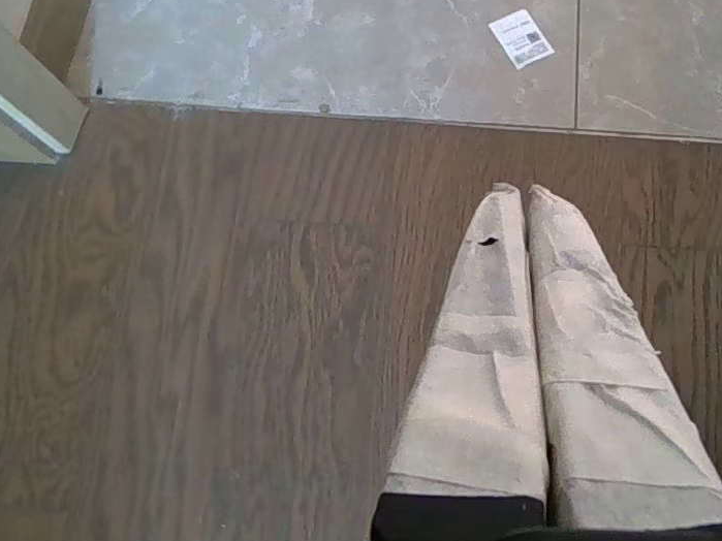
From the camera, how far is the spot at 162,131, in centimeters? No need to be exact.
80 cm, roughly.
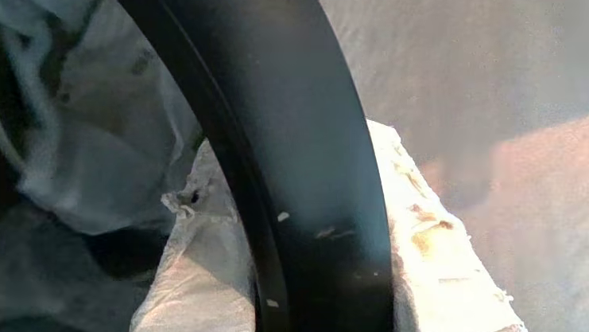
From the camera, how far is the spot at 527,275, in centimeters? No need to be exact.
93 cm, roughly.
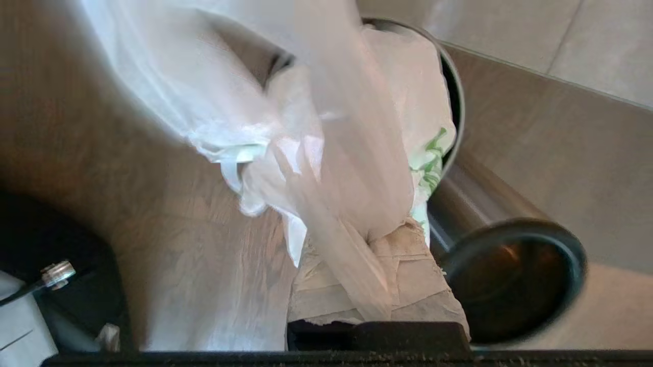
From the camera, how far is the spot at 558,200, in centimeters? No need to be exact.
79 cm, roughly.
